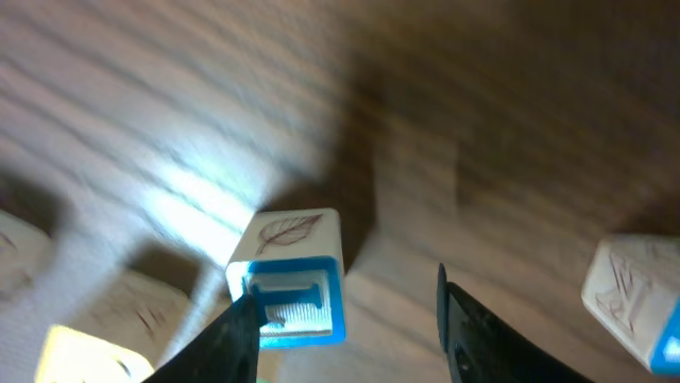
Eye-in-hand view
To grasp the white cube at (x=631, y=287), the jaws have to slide right.
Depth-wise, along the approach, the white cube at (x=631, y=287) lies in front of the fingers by 1.5 cm.
